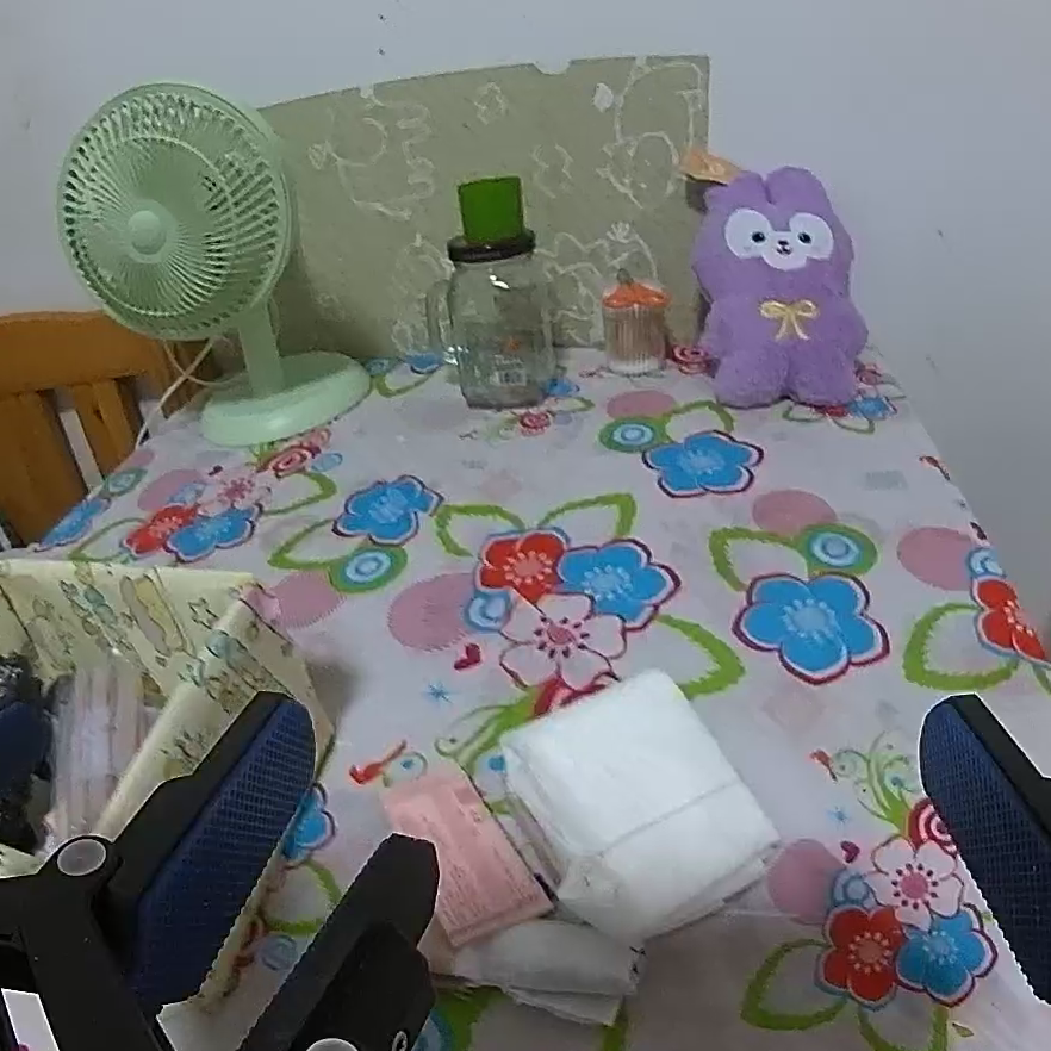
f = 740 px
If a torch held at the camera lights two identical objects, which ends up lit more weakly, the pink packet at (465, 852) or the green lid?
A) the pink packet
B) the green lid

B

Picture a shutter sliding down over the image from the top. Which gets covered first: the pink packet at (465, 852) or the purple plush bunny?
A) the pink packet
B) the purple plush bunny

B

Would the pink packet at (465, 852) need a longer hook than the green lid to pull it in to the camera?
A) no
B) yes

A

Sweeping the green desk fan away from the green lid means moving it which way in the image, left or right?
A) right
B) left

B

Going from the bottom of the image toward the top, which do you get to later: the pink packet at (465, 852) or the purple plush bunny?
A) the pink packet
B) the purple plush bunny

B

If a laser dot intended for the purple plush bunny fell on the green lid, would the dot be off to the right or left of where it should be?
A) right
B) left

B

